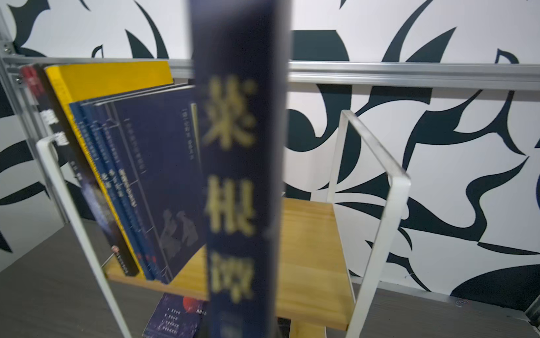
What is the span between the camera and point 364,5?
1.156 feet

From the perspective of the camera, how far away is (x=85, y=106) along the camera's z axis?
0.544 feet

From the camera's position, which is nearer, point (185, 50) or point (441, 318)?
point (185, 50)

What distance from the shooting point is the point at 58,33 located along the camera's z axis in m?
0.43

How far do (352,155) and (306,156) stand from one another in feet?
0.29

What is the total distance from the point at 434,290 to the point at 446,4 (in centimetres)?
52.5

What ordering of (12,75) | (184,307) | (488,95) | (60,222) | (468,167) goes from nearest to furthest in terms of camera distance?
(184,307) < (488,95) < (468,167) < (12,75) < (60,222)

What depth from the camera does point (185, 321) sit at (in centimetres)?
32.6

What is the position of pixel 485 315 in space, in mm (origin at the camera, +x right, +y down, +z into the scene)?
(428, 274, 481)

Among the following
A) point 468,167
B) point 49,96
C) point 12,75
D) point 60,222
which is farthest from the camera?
point 60,222

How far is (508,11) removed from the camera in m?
0.34

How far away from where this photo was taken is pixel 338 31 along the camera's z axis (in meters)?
0.37

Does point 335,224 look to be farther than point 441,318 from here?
No

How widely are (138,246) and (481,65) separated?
489 millimetres

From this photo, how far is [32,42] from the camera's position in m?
0.45

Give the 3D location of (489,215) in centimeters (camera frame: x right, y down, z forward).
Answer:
(40.9, 8.2, 45.5)

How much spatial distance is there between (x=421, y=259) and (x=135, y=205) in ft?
1.89

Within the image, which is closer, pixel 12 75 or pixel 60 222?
pixel 12 75

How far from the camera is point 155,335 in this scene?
30.8 centimetres

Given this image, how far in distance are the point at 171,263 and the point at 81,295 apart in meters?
0.36

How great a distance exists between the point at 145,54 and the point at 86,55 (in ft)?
0.47

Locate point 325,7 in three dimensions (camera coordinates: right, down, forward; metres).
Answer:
(0.084, -0.236, 0.359)

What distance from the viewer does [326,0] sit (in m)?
0.35
